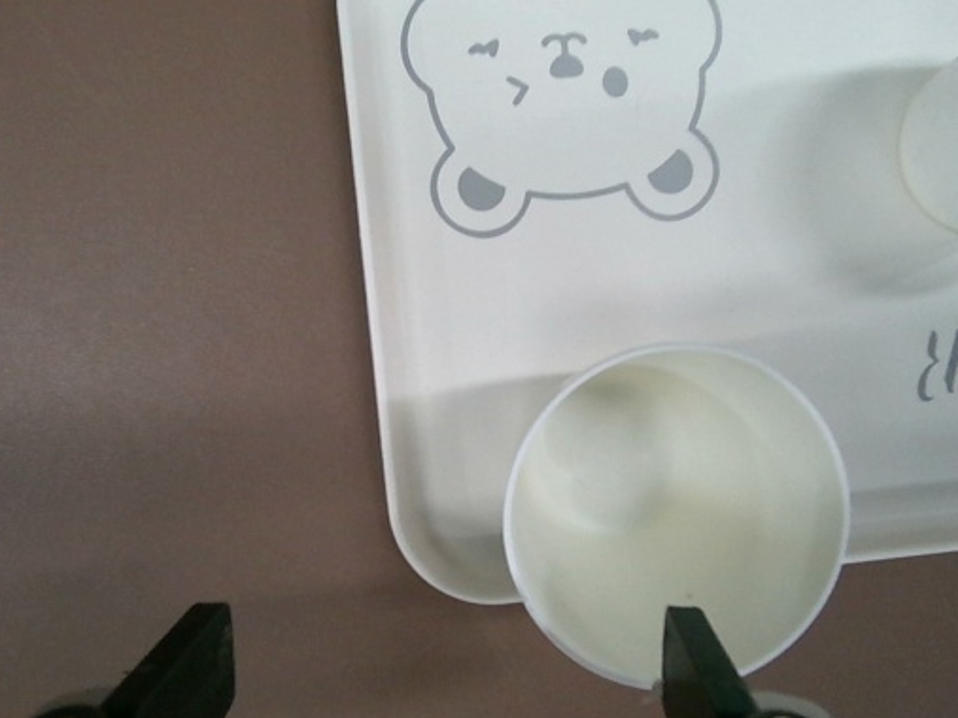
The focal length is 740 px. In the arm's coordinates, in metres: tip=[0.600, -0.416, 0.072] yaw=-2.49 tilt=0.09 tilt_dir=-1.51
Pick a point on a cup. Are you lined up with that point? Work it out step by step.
Cup: at (679, 478)
Spot straight below the gripper: (451, 559)
Gap right in the image ≈ 0.075 m
Gap up in the image ≈ 0.024 m
Image right, in the arm's axes = (cos(yaw), sin(yaw)) = (cos(-2.49), sin(-2.49)) = (-0.795, -0.606)
Image up, in the arm's axes = (-sin(yaw), cos(yaw)) = (0.606, -0.795)
Move = gap right × image right + gap up × image up = 0.075 × (-0.795, -0.606) + 0.024 × (0.606, -0.795) = (-0.045, -0.065) m
Goal = tip + move = (0.600, -0.416) + (-0.045, -0.065) = (0.555, -0.481) m
Length of the move = √((-0.045)² + (-0.065)²) = 0.079 m
Lined up (within 0.02 m)? 0.079 ≥ 0.02, so no
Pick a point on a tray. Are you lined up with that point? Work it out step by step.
Tray: at (624, 116)
Spot straight below the gripper: (451, 559)
Gap right in the image ≈ 0.059 m
Gap up in the image ≈ 0.142 m
Image right, in the arm's axes = (cos(yaw), sin(yaw)) = (cos(-2.49), sin(-2.49)) = (-0.795, -0.606)
Image up, in the arm's axes = (-sin(yaw), cos(yaw)) = (0.606, -0.795)
Move = gap right × image right + gap up × image up = 0.059 × (-0.795, -0.606) + 0.142 × (0.606, -0.795) = (0.039, -0.149) m
Goal = tip + move = (0.600, -0.416) + (0.039, -0.149) = (0.639, -0.565) m
Length of the move = √(0.039² + (-0.149)²) = 0.154 m
Lined up (within 0.02 m)? 0.154 ≥ 0.02, so no
